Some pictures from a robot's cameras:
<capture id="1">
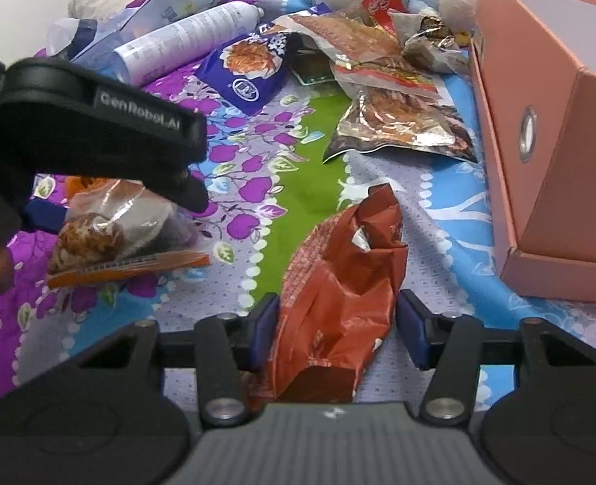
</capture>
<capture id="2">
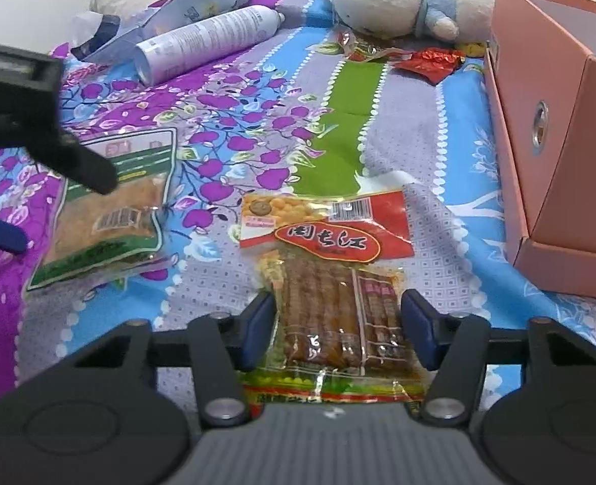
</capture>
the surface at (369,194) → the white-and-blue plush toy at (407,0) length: 31 cm.
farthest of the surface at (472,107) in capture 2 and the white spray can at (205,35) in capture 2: The white spray can at (205,35) in capture 2.
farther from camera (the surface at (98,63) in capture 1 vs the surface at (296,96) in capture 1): The surface at (98,63) in capture 1.
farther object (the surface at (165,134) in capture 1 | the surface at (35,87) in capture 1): The surface at (165,134) in capture 1.
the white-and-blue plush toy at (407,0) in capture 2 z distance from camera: 37 cm.
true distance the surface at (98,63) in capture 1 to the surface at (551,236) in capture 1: 51 cm.
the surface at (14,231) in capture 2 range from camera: 21 cm.
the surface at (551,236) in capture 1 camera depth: 14 cm.
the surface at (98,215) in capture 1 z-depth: 18 cm.
